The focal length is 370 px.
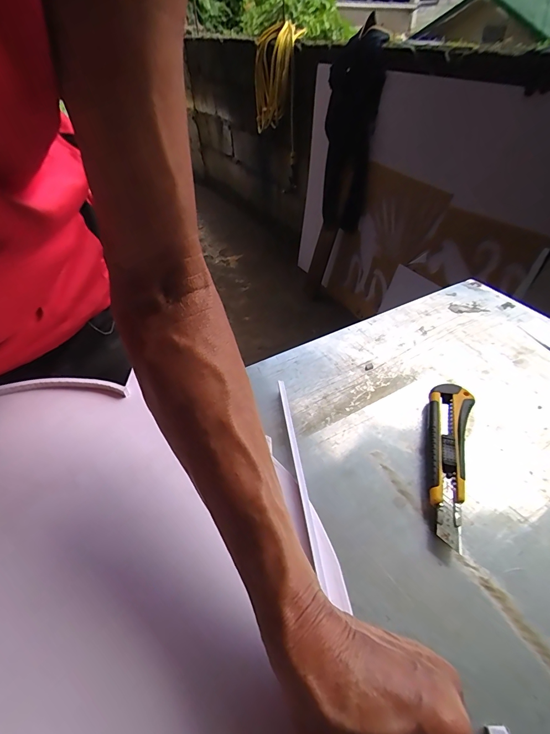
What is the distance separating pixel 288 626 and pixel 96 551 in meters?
0.18

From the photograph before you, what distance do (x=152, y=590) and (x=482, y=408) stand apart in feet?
1.15

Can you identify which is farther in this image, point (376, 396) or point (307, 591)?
point (376, 396)

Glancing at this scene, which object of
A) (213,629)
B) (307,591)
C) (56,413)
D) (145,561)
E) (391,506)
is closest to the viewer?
(307,591)

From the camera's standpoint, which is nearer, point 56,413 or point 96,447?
point 96,447

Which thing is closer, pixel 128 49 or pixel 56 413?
pixel 128 49

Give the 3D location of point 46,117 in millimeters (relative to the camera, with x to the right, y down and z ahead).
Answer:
(-121, -132, 194)

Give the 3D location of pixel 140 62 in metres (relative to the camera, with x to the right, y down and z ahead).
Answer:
(-0.064, -0.144, 0.173)

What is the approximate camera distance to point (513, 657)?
0.790 feet

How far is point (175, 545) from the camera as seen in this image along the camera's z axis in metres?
0.29

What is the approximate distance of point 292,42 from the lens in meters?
1.90

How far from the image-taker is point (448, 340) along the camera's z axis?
18.51 inches

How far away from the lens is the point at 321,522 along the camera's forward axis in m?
0.30

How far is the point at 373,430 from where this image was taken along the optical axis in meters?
0.38

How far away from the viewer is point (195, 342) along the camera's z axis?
249mm

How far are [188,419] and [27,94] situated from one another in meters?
0.19

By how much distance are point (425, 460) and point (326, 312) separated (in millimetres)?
1761

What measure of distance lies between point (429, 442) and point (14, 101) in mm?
373

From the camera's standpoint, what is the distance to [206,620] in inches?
10.01

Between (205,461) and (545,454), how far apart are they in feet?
1.05

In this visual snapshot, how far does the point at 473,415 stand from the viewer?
0.38 m

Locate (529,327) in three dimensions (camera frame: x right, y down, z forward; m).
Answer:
(0.334, -0.052, 0.481)

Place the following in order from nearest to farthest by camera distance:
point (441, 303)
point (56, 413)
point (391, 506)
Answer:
1. point (391, 506)
2. point (56, 413)
3. point (441, 303)
